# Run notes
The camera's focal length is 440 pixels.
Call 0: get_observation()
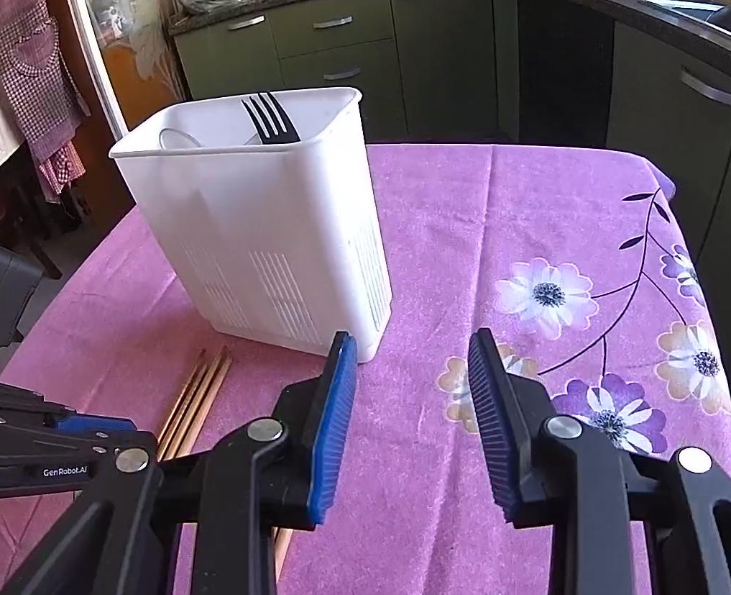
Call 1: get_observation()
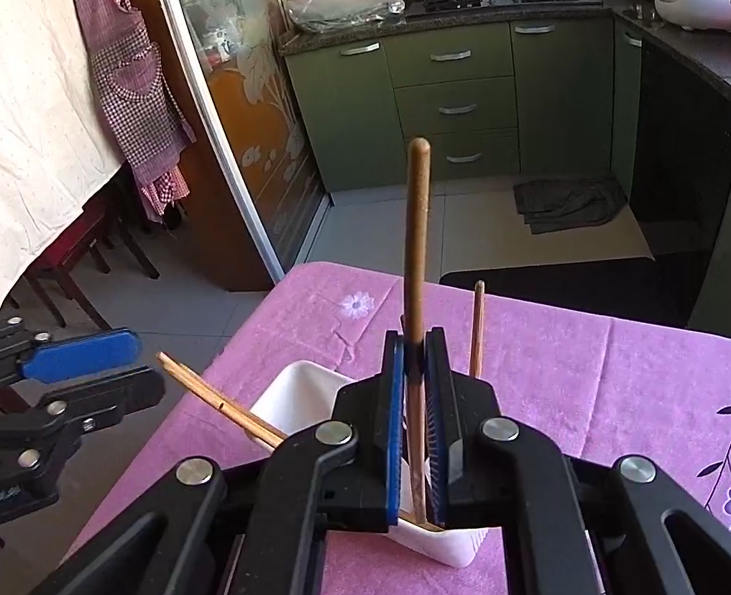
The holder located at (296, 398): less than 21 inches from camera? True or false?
true
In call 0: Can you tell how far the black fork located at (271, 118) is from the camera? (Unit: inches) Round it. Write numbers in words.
nine inches
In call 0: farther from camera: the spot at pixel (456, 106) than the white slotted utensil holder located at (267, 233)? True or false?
true
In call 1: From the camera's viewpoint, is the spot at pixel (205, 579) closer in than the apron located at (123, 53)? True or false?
true
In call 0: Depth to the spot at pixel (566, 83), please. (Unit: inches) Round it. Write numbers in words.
forty inches
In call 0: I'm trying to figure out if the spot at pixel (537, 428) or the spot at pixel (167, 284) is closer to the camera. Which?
the spot at pixel (537, 428)
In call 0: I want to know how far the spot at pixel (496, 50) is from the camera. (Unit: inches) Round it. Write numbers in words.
sixty-one inches
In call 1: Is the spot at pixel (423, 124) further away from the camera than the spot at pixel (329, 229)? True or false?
false
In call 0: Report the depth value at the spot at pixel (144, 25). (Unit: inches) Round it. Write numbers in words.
forty-nine inches
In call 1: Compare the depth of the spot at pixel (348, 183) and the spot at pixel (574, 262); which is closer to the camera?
the spot at pixel (574, 262)
